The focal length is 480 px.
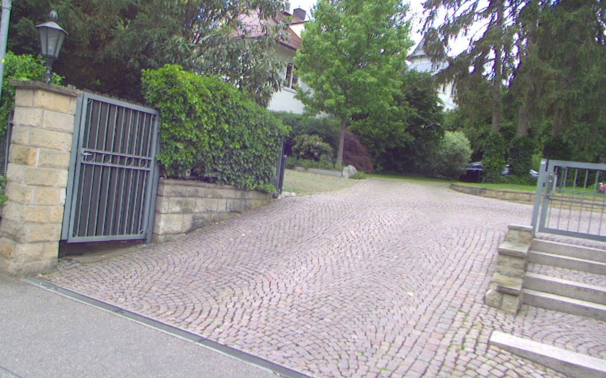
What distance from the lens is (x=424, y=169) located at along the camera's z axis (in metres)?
31.5

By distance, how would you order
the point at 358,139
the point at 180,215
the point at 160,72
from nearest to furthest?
the point at 180,215
the point at 160,72
the point at 358,139

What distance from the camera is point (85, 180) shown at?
225 inches

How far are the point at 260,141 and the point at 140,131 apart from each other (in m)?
2.70

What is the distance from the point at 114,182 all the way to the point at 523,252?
17.1 ft

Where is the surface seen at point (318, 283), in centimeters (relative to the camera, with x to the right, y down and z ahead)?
(17, 107, 562)

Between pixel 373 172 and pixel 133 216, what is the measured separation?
17757mm

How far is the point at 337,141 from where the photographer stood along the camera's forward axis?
2207 centimetres

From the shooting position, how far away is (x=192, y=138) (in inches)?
278

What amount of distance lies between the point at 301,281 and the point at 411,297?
125 centimetres

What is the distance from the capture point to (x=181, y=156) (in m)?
6.92

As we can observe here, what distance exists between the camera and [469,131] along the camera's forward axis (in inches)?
1388

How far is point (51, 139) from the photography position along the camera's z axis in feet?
16.6

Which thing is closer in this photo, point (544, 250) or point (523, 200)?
point (544, 250)

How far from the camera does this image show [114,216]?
6167 millimetres

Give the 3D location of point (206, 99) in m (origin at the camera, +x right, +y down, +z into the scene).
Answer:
(-1.49, -1.32, 7.20)

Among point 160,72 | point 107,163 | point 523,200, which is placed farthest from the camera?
point 523,200

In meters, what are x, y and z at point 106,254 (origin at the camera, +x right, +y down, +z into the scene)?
(-2.65, 0.85, 6.14)

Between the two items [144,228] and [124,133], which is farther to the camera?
[144,228]

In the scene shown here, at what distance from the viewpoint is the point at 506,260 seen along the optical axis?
6110 mm

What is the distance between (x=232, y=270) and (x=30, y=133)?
2.77m

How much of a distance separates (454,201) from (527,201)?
3493 millimetres

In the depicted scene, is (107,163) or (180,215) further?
(180,215)
